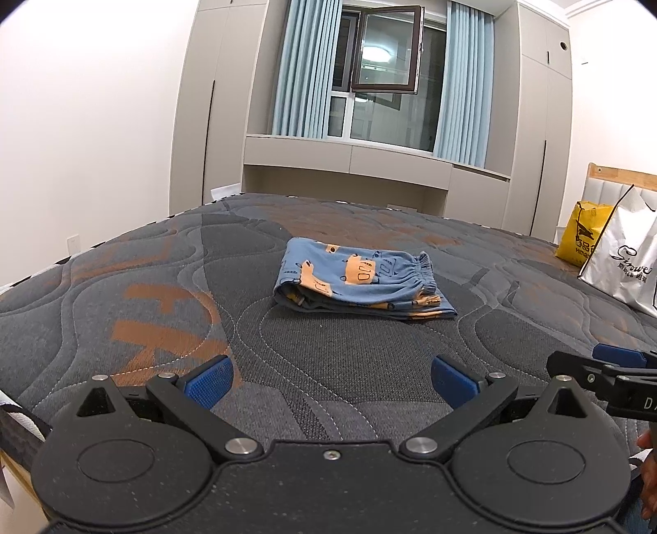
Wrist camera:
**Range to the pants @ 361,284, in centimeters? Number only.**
38.5

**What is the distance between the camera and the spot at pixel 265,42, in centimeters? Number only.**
155.5

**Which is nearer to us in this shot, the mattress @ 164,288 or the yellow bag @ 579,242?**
mattress

